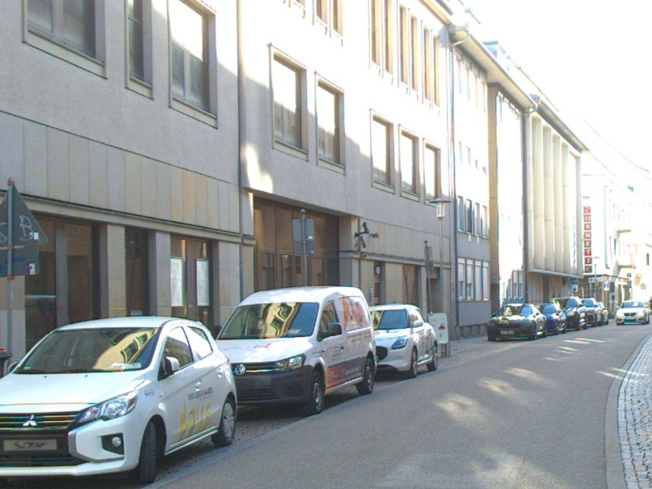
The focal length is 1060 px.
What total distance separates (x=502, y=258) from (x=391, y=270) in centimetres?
1855

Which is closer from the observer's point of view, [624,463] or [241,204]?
[624,463]

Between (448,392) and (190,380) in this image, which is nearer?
(190,380)

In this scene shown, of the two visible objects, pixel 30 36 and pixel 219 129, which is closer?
pixel 30 36

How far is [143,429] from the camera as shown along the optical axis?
31.8 ft

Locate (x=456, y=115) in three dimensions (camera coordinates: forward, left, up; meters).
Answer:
(42.78, -5.28, 4.99)

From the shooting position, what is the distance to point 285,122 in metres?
25.6

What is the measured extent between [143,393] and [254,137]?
46.0ft

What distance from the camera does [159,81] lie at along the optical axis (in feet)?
62.2

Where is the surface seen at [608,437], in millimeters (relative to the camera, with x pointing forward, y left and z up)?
(11589, -3171, -2075)

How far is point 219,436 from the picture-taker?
1226 cm

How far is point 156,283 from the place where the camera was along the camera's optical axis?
18702mm

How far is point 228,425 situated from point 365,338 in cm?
594

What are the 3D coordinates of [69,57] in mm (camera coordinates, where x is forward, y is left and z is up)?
(15946, 3682, 2558)

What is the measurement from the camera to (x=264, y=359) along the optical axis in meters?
14.9

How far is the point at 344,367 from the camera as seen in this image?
54.8 feet

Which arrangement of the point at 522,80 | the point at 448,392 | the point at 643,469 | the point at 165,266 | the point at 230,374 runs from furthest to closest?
the point at 522,80, the point at 165,266, the point at 448,392, the point at 230,374, the point at 643,469

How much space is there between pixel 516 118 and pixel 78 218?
4236cm

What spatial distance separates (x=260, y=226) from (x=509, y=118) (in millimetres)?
31551

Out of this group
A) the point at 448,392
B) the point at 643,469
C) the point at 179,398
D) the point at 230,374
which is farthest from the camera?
the point at 448,392

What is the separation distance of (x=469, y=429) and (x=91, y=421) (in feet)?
15.6

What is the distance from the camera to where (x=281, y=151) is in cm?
2484

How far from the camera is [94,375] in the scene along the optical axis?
10.1 m
